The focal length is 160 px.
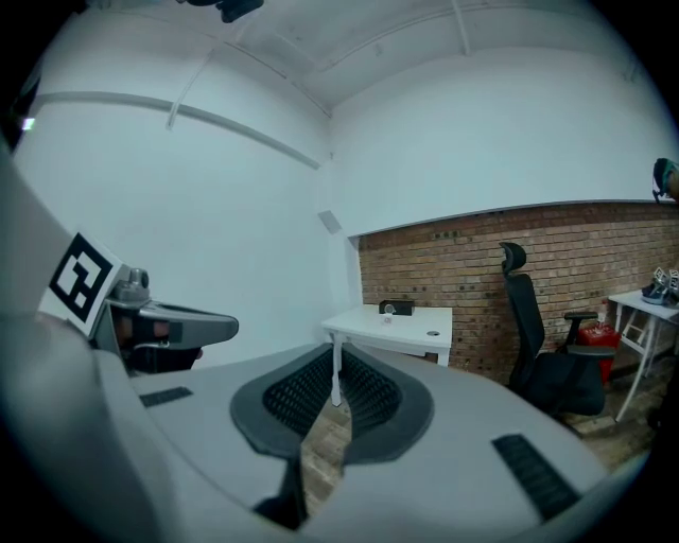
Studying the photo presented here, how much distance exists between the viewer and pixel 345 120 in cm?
139.8

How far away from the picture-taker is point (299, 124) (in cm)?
119.0

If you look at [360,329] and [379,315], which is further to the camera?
[379,315]

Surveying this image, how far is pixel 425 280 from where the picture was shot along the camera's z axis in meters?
1.186

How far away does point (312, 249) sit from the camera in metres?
1.306

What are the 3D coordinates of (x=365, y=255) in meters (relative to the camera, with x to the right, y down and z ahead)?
(0.247, -0.123, 1.521)

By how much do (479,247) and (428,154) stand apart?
2.587 ft

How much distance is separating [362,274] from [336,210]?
25.46 inches

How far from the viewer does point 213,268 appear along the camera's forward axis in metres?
0.727

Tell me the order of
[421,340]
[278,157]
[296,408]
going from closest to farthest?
[296,408]
[421,340]
[278,157]

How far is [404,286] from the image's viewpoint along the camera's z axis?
1297mm

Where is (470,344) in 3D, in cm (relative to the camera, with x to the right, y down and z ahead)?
(100.1, 58.5, 95.7)

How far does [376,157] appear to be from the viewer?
122.4 cm

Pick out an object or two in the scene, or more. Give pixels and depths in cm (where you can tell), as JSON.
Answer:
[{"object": "brick wall", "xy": [476, 264], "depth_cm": 95.0}, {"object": "black chair", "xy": [530, 354]}, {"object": "white worktop", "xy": [408, 320], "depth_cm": 94.9}]

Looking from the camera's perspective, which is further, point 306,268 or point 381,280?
point 381,280

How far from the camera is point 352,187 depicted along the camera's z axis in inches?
54.49

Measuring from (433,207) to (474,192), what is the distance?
30.5cm

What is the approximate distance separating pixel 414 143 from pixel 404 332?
1.377 metres
